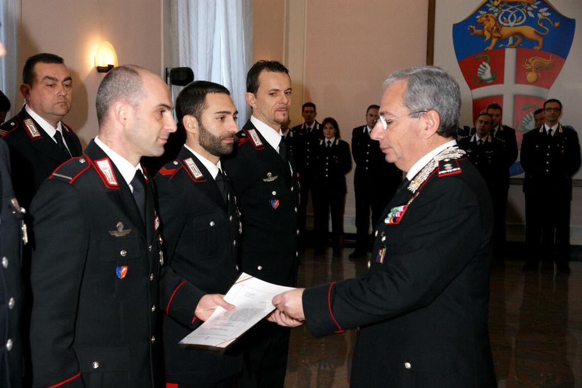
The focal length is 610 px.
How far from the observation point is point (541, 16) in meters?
8.65

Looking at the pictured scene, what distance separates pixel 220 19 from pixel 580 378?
5066mm

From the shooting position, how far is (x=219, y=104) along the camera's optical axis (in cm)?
273

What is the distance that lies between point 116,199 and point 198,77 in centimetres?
495

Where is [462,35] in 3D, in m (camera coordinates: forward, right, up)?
(8.98, 2.52, 2.33)

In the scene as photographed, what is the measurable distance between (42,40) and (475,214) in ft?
12.1

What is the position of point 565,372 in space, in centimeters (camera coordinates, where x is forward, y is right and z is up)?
(395, 178, -116)

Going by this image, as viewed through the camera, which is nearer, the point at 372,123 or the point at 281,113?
the point at 281,113

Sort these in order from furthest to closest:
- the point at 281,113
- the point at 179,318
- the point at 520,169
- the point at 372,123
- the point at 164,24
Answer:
the point at 520,169 → the point at 372,123 → the point at 164,24 → the point at 281,113 → the point at 179,318

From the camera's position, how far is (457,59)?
9.02 meters

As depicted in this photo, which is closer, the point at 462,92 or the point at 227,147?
the point at 227,147

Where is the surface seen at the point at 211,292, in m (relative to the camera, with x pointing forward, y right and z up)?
(2.44, -0.32, -0.39)

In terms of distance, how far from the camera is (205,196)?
246 cm

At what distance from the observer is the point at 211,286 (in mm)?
2432

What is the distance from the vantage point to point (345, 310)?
1.86 metres

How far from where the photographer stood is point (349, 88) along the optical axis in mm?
9227

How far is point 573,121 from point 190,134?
7316 millimetres

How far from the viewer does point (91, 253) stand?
172 cm

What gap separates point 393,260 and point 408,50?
7752 millimetres

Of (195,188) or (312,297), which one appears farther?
(195,188)

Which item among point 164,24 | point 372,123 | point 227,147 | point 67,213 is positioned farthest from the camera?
point 372,123

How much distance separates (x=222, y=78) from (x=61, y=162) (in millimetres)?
3721

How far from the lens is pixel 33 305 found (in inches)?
62.6
